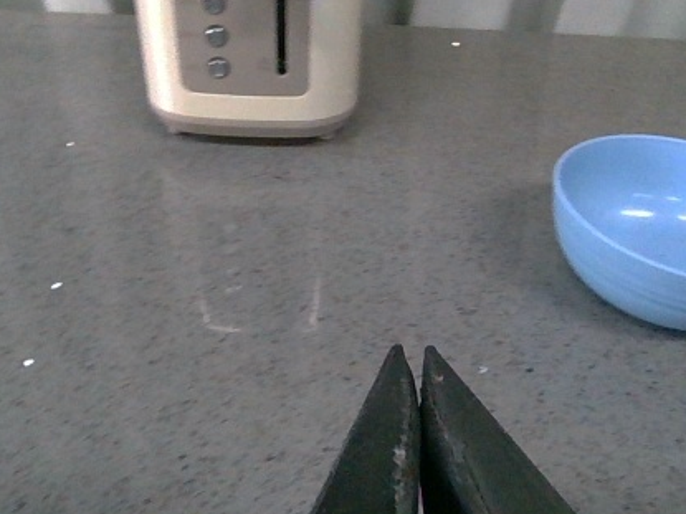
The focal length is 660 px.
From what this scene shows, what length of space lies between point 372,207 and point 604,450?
0.200 metres

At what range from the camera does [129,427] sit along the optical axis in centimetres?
27.2

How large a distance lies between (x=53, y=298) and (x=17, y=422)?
0.259 feet

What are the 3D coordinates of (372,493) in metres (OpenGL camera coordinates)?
(0.003, -0.025, -0.070)

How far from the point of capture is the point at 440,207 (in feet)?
1.364

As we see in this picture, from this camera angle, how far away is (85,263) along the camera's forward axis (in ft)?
1.178

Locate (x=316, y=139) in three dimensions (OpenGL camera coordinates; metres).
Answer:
(-0.019, 0.086, -0.482)

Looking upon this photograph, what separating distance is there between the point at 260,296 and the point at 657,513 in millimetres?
200

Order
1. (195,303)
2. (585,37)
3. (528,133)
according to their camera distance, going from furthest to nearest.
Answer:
1. (585,37)
2. (528,133)
3. (195,303)

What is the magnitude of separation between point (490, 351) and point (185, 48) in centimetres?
26.3

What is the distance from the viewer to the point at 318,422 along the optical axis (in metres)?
0.278

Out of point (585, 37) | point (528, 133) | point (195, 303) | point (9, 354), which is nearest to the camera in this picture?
point (9, 354)

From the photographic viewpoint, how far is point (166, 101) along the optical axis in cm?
44.2

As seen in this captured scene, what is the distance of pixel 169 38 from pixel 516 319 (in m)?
0.269

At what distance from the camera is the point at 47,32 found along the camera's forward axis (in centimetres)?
65.8

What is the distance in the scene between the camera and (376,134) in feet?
1.622

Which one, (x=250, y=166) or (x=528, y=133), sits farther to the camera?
(x=528, y=133)

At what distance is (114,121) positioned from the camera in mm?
497

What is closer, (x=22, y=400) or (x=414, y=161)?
(x=22, y=400)

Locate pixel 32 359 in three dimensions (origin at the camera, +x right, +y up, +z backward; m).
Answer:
(-0.141, -0.047, -0.301)

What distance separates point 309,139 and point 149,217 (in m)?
0.140

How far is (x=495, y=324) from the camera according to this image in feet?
1.084

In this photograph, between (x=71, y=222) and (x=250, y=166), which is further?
(x=250, y=166)
